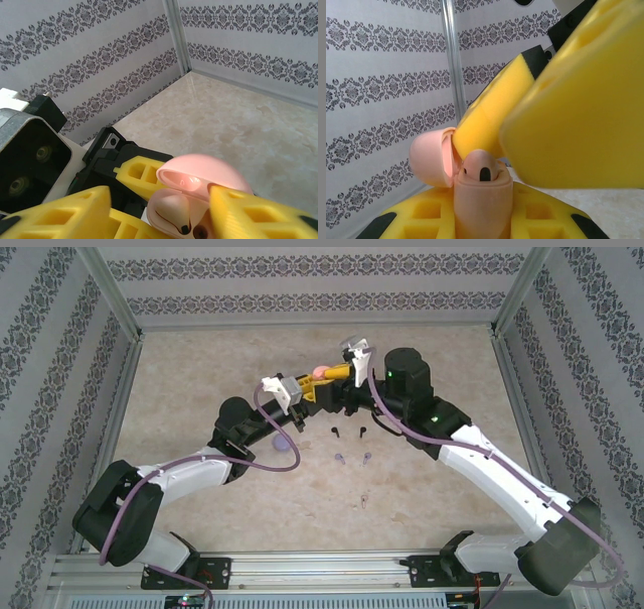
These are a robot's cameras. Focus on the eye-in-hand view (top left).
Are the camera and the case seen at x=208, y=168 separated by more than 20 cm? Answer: no
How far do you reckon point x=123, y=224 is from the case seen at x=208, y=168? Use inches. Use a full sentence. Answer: The distance from point x=123, y=224 to the case seen at x=208, y=168 is 2.1 in.
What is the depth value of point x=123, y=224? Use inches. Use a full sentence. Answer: Relative to the camera, point x=123, y=224 sits at a depth of 4.0 in.
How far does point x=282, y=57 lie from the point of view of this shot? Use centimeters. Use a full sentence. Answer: The camera sees point x=282, y=57 at a depth of 51.9 cm.
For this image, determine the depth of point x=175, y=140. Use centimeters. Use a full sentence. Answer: Point x=175, y=140 sits 56.6 cm from the camera.
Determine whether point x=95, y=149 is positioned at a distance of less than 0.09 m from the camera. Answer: no
